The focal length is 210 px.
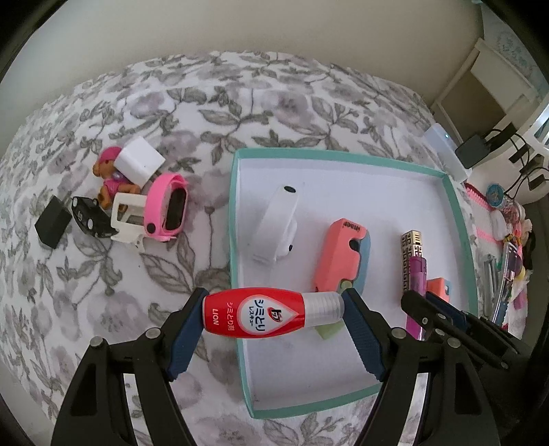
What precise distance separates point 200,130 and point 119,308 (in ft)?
0.707

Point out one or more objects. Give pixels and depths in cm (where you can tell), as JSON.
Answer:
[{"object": "toy car", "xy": [88, 216]}, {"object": "black block", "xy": [53, 225]}, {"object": "white cube charger", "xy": [139, 163], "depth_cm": 15.9}, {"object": "teal-rimmed white tray", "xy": [237, 220]}, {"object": "pink watch", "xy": [168, 209]}, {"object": "floral cloth", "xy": [103, 274], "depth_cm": 15.9}]

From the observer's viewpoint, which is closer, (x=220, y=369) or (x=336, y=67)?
(x=220, y=369)

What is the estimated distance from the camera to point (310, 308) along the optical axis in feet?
0.328

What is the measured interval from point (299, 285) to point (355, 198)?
111mm

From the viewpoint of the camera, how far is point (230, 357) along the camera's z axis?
155mm

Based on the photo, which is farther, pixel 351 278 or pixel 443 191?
pixel 443 191

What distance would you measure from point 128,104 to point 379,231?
0.394 meters

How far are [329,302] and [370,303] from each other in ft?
0.341

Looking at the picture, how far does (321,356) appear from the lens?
161 millimetres

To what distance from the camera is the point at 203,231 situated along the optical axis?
0.186 metres

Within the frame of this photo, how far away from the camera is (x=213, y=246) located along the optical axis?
183mm

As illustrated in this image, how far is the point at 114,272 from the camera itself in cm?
16.2

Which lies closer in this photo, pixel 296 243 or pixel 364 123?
pixel 296 243

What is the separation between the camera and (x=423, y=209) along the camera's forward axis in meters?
0.223

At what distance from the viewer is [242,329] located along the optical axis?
96 mm

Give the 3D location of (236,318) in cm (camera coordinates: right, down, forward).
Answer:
(-1.8, 4.0, 9.5)

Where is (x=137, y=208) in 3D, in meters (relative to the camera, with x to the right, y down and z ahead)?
(-0.135, -0.027, 0.177)
